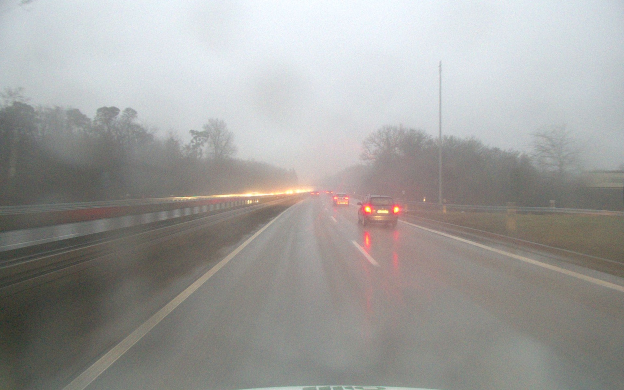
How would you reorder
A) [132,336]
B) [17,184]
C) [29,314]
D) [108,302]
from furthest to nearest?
[17,184] → [108,302] → [29,314] → [132,336]

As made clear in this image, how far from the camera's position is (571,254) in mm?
13840

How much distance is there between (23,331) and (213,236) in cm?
1215

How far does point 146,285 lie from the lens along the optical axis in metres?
8.48

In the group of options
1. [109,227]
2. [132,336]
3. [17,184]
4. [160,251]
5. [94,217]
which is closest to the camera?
[132,336]

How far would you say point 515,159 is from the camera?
14548 mm

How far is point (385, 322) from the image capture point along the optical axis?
20.4 feet

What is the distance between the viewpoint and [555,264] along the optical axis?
39.2 feet

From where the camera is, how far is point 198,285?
8.56 meters

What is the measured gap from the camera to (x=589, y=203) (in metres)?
13.9

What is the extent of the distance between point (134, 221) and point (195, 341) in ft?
20.2

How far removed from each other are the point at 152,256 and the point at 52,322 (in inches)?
280

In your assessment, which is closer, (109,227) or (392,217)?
(109,227)

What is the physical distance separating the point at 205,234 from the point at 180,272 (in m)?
8.18

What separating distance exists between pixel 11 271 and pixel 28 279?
43cm

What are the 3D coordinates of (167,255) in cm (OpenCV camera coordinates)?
(-351, 144, 1233)

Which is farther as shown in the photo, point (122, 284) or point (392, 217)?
point (392, 217)

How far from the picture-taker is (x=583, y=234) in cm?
1643

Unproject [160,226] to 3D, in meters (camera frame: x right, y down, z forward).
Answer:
(-3.71, 0.78, 12.41)

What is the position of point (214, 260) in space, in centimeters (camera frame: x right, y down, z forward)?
(-226, 145, 1162)

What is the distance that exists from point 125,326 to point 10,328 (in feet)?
3.88

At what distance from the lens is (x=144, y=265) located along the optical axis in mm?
10524
